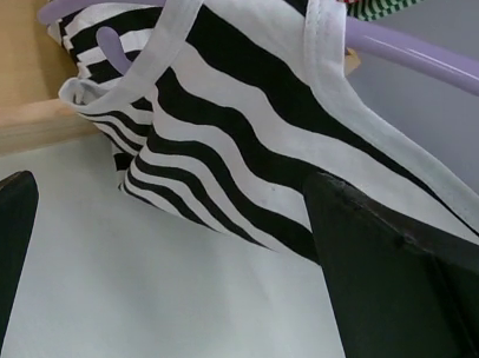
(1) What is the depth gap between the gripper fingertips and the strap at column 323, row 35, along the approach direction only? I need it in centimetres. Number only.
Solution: 3.8
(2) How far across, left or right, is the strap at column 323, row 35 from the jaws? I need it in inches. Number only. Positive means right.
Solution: +1.9
